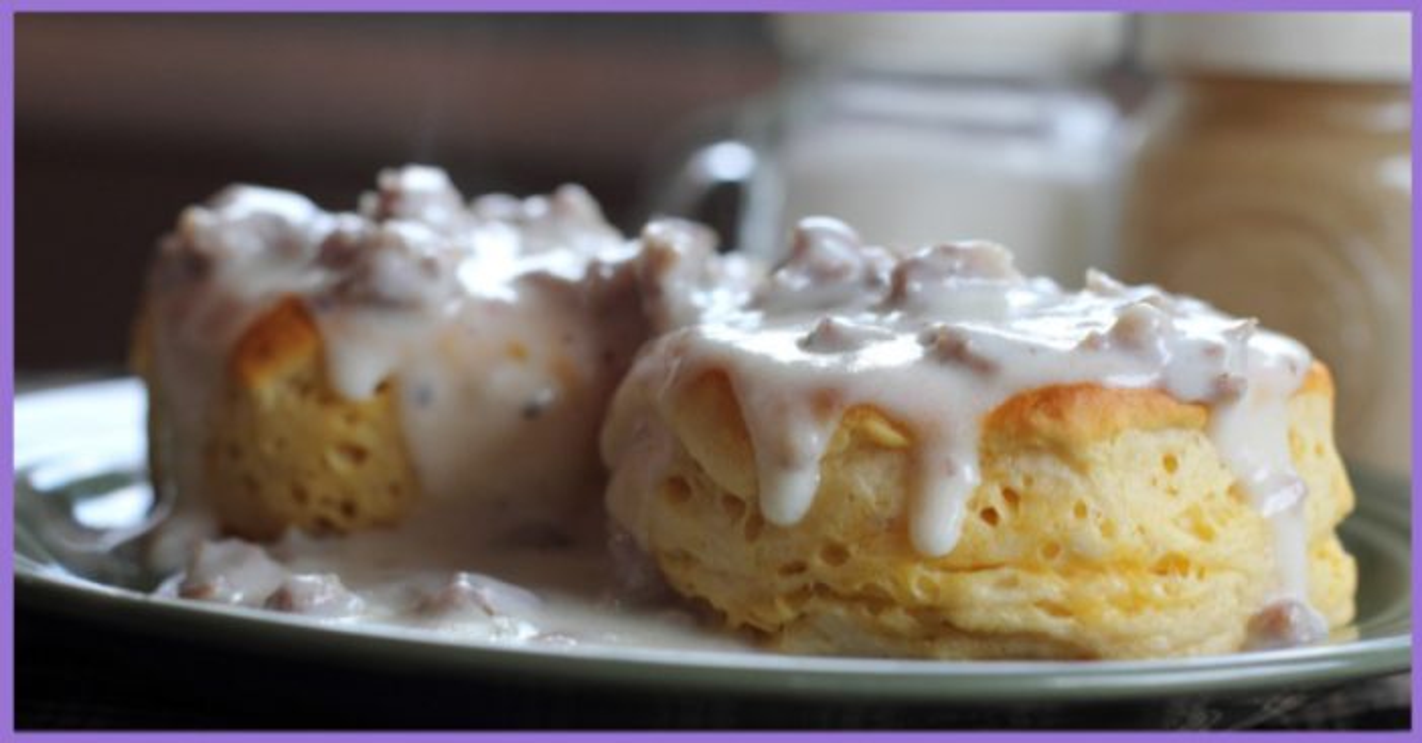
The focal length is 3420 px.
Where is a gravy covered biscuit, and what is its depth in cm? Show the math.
Position in the image: (985, 462)
Edge pixels: (608, 426), (1350, 499)
Span in the image = √((1350 - 608)² + (499 - 426)²) = 746 px
Physical span ≈ 7.9 cm
Depth = focal length · physical span / span in the image = 3420 · 7.9 / 746 = 36.2 cm
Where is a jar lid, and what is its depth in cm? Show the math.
Position in the image: (957, 41)
Edge pixels: (778, 37), (1123, 41)
Span in the image = √((1123 - 778)² + (41 - 37)²) = 345 px
Physical span ≈ 6.1 cm
Depth = focal length · physical span / span in the image = 3420 · 6.1 / 345 = 60.5 cm
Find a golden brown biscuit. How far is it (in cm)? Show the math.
Position in the image: (1028, 541)
Edge pixels: (651, 535), (1331, 529)
Span in the image = √((1331 - 651)² + (535 - 529)²) = 680 px
Physical span ≈ 7.2 cm
Depth = focal length · physical span / span in the image = 3420 · 7.2 / 680 = 36.2 cm
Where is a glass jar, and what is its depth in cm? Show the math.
Position in the image: (930, 136)
Edge pixels: (659, 189), (1117, 132)
Span in the image = √((1117 - 659)² + (189 - 132)²) = 462 px
Physical span ≈ 8.3 cm
Depth = focal length · physical span / span in the image = 3420 · 8.3 / 462 = 61.4 cm
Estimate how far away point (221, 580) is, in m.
0.39
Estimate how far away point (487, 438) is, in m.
0.42
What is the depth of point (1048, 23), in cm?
61.3
